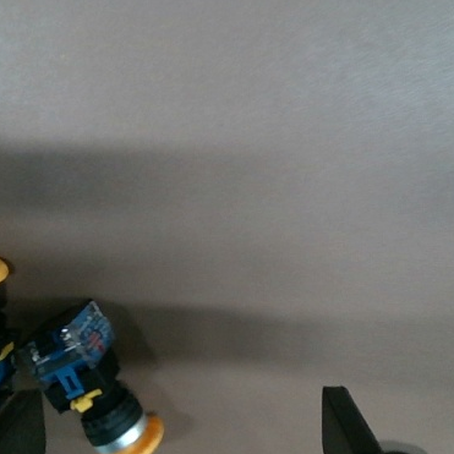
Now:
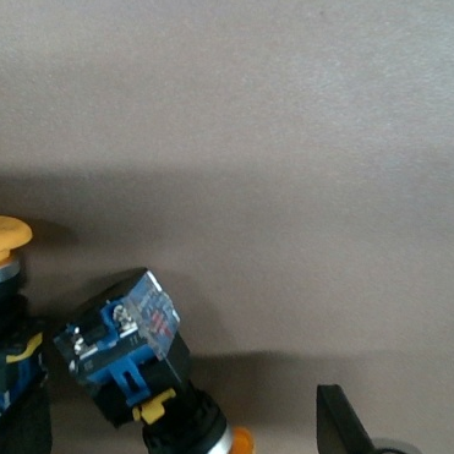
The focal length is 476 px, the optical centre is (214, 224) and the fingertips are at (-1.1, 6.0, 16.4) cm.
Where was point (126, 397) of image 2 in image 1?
[67, 393]
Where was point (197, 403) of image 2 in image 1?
[119, 399]
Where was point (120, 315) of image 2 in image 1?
[65, 336]
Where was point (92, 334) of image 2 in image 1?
[45, 348]
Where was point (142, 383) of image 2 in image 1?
[78, 384]
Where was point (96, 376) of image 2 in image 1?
[47, 377]
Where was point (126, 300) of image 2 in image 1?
[69, 326]
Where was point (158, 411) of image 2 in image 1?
[87, 404]
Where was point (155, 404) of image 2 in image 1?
[86, 399]
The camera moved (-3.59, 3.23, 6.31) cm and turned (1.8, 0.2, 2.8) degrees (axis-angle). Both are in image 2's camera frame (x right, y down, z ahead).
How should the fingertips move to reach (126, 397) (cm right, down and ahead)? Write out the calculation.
Same point in image 1: (67, 393)
Lens distortion: small
Corrected for the turn = (67, 393) rotated by (-1.8, -0.2, -2.8) degrees = (72, 417)
Disparity in x = 72 - 126 = -54 px
Pixels from centre = 72 - 214 = -142 px
Depth = (focal length * move right - pixels from centre * move ahead) / disparity = (476 * (-3.59) - (-142) * 6.31) / (-54) = (-1708.84 - (-896.02)) / (-54) = -812.82 / (-54) = 15.1 cm
Right of the camera = (x - centre x) * depth / focal length = (126 - 214) * 15.1 / 476 = -2.8 cm
Down from the camera = (y - centre y) * depth / focal length = (397 - 224) * 15.1 / 476 = 5.5 cm
From the fingertips = (right, down, depth) - fingertips = (-2.8, 5.5, 15.1) - (-1.1, 6.0, 16.4) = (-1.7, -0.5, -1.3) cm
Is that point where the fingertips would close? yes
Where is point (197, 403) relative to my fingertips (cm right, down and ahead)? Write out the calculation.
Same point in image 1: (119, 399)
Lens distortion: small
Corrected for the turn = (119, 399) rotated by (-1.8, -0.2, -2.8) degrees = (125, 421)
Disparity in x = 125 - 197 = -72 px
Pixels from centre = 125 - 214 = -89 px
Depth = (focal length * move right - pixels from centre * move ahead) / disparity = (476 * (-3.59) - (-89) * 6.31) / (-72) = (-1708.84 - (-561.59)) / (-72) = -1147.25 / (-72) = 15.9 cm
Right of the camera = (x - centre x) * depth / focal length = (197 - 214) * 15.9 / 476 = -0.6 cm
Down from the camera = (y - centre y) * depth / focal length = (403 - 224) * 15.9 / 476 = 6.0 cm
From the fingertips = (right, down, depth) - fingertips = (-0.6, 6.0, 15.9) - (-1.1, 6.0, 16.4) = (0.5, 0.0, -0.5) cm
Is that point where the fingertips would close? yes
